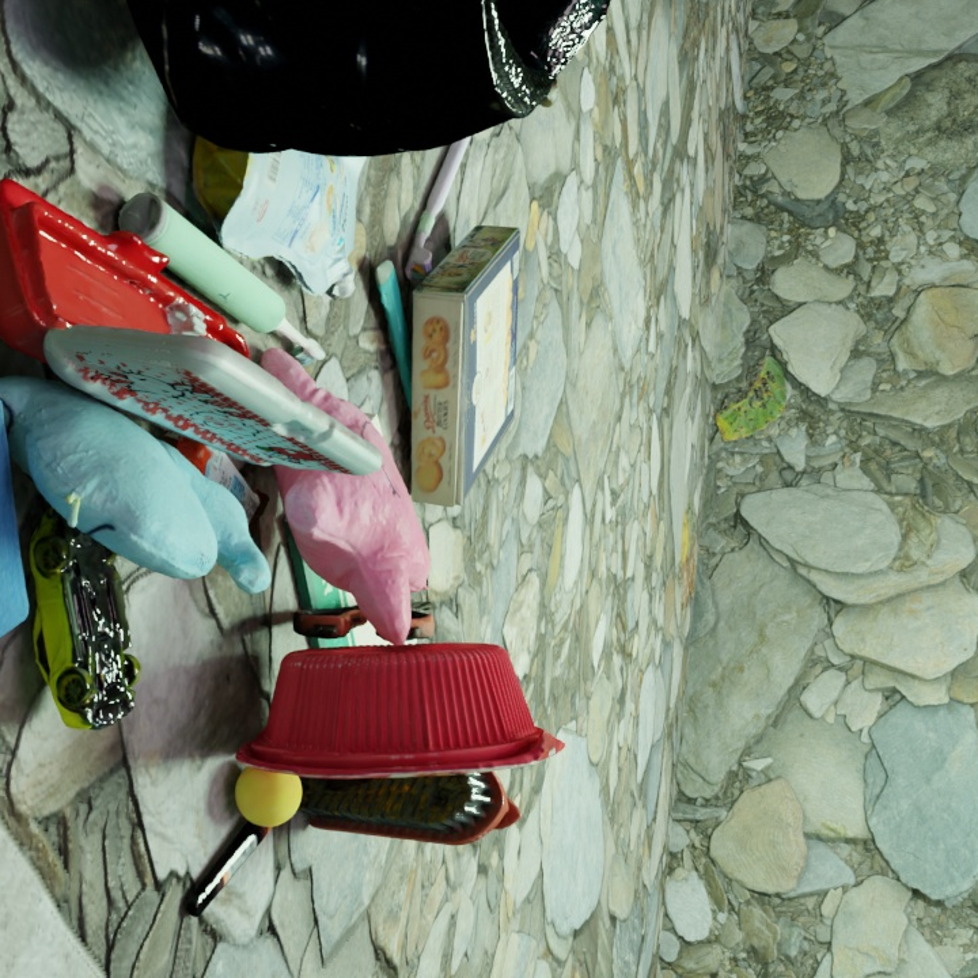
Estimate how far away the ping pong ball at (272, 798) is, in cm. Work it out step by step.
Edges: (233, 798), (303, 798)
Real size parallel to the image plane ≈ 4.2 cm
Size in the image = 303 - 233 = 70 px
Focal length ≈ 1250 px
Distance = focal length × real size / size in the image = 1250 × 4.2 / 70 = 75.0 cm
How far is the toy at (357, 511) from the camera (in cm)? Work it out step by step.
Edges: (280, 349), (398, 644)
Real size parallel to the image plane ≈ 19.5 cm
Size in the image = √((398 - 280)² + (644 - 349)²) = 318 px
Distance = focal length × real size / size in the image = 1250 × 19.5 / 318 = 76.7 cm
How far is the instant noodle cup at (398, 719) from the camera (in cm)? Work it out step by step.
Edges: (236, 758), (560, 742)
Real size parallel to the image plane ≈ 19.1 cm
Size in the image = √((560 - 236)² + (758 - 742)²) = 324 px
Distance = focal length × real size / size in the image = 1250 × 19.1 / 324 = 73.7 cm
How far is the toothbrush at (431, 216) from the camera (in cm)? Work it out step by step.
Edges: (456, 141), (412, 280)
Real size parallel to the image plane ≈ 11.9 cm
Size in the image = √((456 - 412)² + (280 - 141)²) = 146 px
Distance = focal length × real size / size in the image = 1250 × 11.9 / 146 = 101.9 cm
